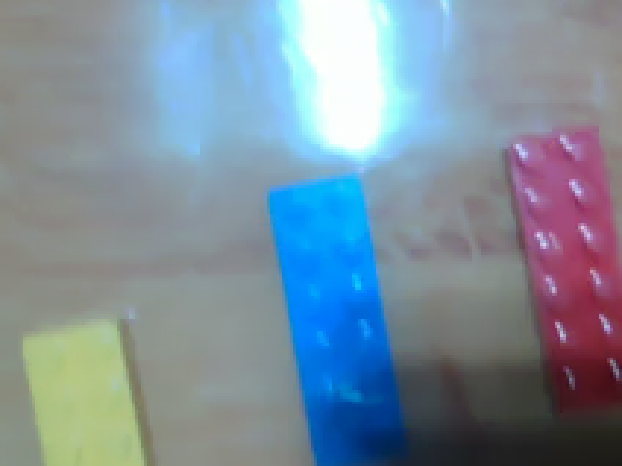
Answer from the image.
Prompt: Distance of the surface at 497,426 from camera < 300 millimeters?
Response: Yes

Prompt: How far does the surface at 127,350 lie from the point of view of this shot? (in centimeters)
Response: About 23.5 centimeters

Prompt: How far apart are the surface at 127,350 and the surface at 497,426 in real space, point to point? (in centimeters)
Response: About 6.6 centimeters

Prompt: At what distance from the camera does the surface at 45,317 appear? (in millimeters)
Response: About 239 millimeters

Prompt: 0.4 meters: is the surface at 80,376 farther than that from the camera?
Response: No

